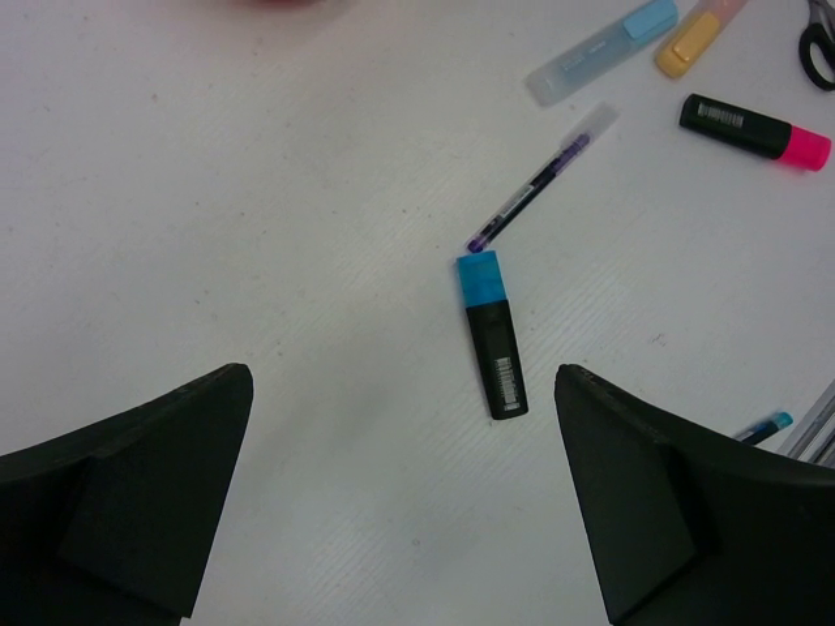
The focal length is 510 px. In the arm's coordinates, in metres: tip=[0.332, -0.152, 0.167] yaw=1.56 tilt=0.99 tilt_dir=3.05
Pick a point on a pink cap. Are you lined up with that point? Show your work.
Pink cap: at (806, 149)
Going straight down, the gripper lands at: (379, 374)
Gap right in the picture ≈ 0.293 m
Gap up in the picture ≈ 0.152 m
Picture right, in the arm's axes = (cos(yaw), sin(yaw)) = (cos(1.56), sin(1.56)) = (0.011, 1.000)
Picture up, in the arm's axes = (-sin(yaw), cos(yaw)) = (-1.000, 0.011)
Move = gap right · picture right + gap up · picture up = 0.293 · (0.011, 1.000) + 0.152 · (-1.000, 0.011) = (-0.149, 0.295) m
Goal = tip + move = (0.332, -0.152) + (-0.149, 0.295) = (0.183, 0.143) m
Length of the move = √((-0.149)² + 0.295²) = 0.330 m
Lined up (within 0.02 m)? 0.330 ≥ 0.02, so no
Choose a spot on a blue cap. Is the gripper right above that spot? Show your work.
Blue cap: at (482, 279)
Going straight down, the gripper lands at: (379, 374)
Gap right in the picture ≈ 0.062 m
Gap up in the picture ≈ 0.058 m
Picture right, in the arm's axes = (cos(yaw), sin(yaw)) = (cos(1.56), sin(1.56)) = (0.011, 1.000)
Picture up, in the arm's axes = (-sin(yaw), cos(yaw)) = (-1.000, 0.011)
Move = gap right · picture right + gap up · picture up = 0.062 · (0.011, 1.000) + 0.058 · (-1.000, 0.011) = (-0.057, 0.063) m
Goal = tip + move = (0.332, -0.152) + (-0.057, 0.063) = (0.275, -0.089) m
Length of the move = √((-0.057)² + 0.063²) = 0.085 m
Lined up (within 0.02 m)? 0.085 ≥ 0.02, so no
